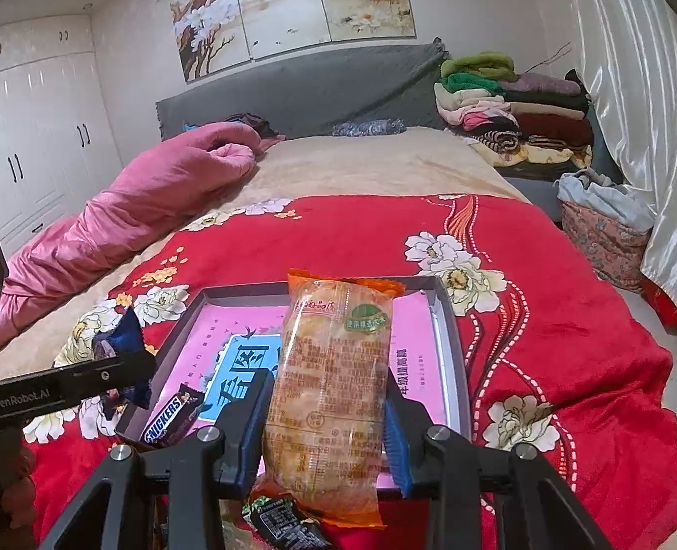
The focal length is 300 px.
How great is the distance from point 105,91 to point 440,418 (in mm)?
3331

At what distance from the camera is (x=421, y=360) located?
26.1 centimetres

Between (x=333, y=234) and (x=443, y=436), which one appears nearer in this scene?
(x=443, y=436)

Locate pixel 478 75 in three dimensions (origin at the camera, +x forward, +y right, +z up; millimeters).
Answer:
(1252, 770, 1104)

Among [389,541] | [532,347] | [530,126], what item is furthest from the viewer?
[530,126]

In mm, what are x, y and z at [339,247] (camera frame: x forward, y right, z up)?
(468, 2, 43)

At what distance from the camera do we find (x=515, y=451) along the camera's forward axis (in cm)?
6.3

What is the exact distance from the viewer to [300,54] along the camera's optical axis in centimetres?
173.5

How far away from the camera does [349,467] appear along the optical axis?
8.2 centimetres

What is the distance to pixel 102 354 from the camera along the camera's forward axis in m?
0.146

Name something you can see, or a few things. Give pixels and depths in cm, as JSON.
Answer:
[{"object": "dark wrapper", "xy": [289, 529], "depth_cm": 13.3}, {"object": "grey headboard", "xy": [309, 88], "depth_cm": 170.6}, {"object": "red floral blanket", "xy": [549, 348], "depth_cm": 22.4}, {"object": "long orange-ended biscuit pack", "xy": [328, 397], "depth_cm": 9.2}, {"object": "pink quilt", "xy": [132, 220], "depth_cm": 64.4}]

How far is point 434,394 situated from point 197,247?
1.622 feet

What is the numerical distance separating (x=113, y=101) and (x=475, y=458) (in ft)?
10.621

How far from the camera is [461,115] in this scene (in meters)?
1.333

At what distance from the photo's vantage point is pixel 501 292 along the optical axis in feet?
1.030

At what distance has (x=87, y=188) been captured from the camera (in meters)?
1.846

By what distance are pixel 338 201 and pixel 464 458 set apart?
60.2 cm

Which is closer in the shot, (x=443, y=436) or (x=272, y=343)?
(x=443, y=436)
